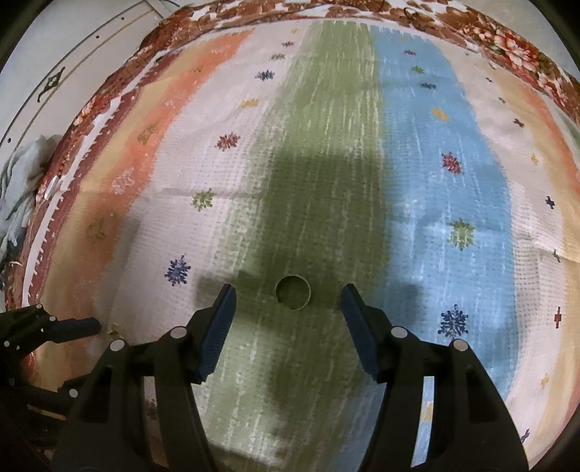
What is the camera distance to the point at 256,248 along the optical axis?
0.141m

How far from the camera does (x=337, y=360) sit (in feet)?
0.358

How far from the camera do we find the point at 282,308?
125mm

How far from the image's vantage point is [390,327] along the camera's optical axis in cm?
7.8

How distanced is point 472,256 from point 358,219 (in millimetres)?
86

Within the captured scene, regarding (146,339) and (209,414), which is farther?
(146,339)

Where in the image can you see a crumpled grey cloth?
(21, 188)

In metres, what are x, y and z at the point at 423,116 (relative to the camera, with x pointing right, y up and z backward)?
(0.124, 0.111, -0.159)

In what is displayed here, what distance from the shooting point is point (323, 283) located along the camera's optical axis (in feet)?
0.416

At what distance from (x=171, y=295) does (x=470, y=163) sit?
25.7 cm

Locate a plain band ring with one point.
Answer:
(292,291)

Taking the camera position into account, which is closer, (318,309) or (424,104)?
(318,309)

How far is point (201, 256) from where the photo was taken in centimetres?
14.5

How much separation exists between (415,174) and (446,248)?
58mm

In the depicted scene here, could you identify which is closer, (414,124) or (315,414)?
(315,414)

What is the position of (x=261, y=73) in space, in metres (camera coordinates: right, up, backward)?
(-0.035, 0.197, -0.220)

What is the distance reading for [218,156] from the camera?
0.576 feet

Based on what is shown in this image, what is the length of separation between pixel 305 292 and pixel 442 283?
0.282 ft

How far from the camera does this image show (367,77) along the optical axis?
19.0 centimetres
